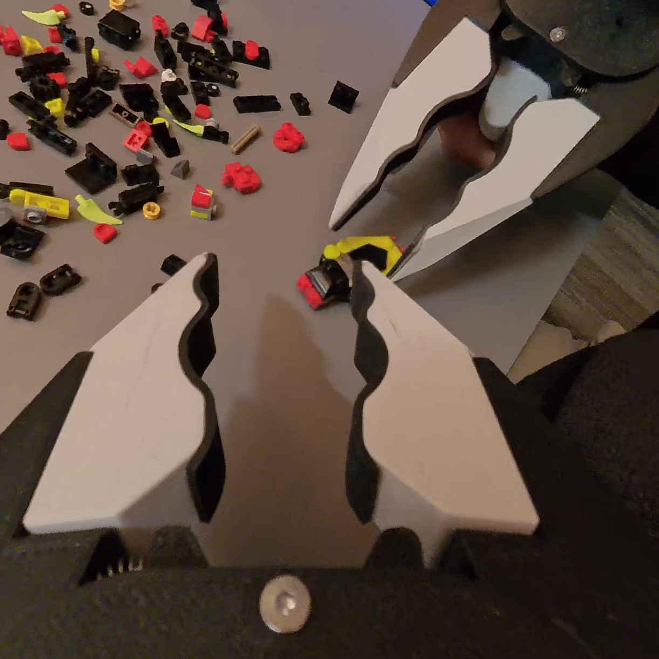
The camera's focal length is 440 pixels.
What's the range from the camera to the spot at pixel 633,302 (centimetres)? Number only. 158.1
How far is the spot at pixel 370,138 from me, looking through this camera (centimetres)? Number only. 18.6
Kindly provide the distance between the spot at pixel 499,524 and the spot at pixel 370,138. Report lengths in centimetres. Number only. 16.3
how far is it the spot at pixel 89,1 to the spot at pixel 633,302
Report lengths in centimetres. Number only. 178.5
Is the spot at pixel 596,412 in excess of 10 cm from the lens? Yes.
